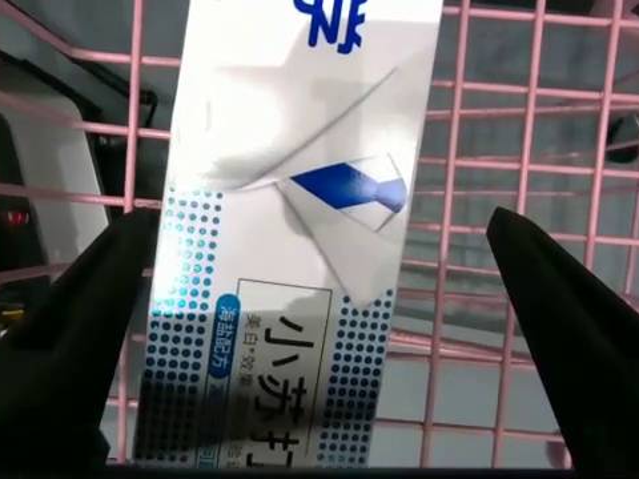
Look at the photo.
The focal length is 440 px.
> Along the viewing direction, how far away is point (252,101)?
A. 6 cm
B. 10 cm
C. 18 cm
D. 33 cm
B. 10 cm
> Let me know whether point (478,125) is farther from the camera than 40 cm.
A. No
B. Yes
B. Yes
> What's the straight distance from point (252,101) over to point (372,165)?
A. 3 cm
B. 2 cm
A. 3 cm
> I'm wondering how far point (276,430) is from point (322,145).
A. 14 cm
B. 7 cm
B. 7 cm
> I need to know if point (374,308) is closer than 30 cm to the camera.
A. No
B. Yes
B. Yes
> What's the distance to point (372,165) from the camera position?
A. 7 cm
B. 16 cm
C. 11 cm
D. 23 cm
C. 11 cm
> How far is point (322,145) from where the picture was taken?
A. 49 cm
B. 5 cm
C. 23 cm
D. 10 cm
D. 10 cm
